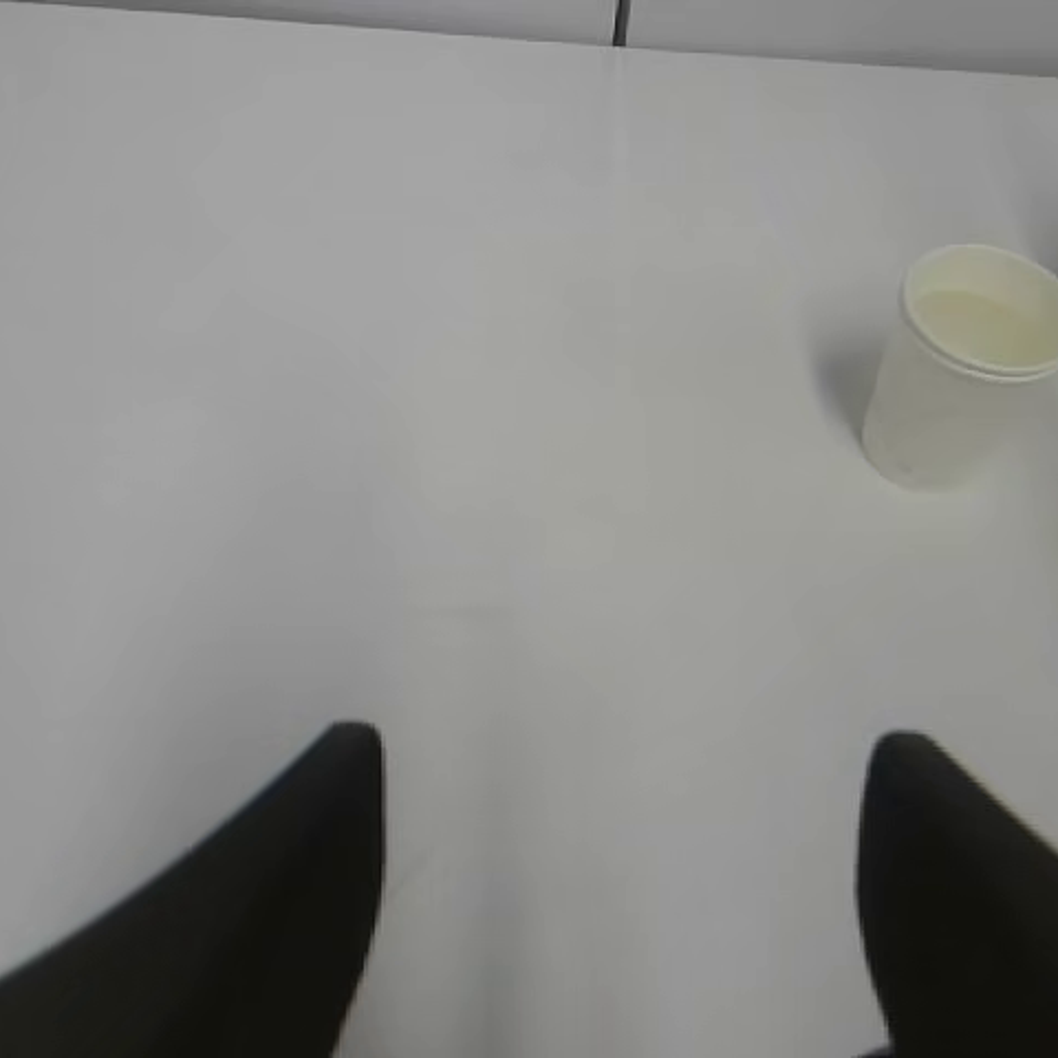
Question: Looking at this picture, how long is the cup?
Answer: 10.1 centimeters

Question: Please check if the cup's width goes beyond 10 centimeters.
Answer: no

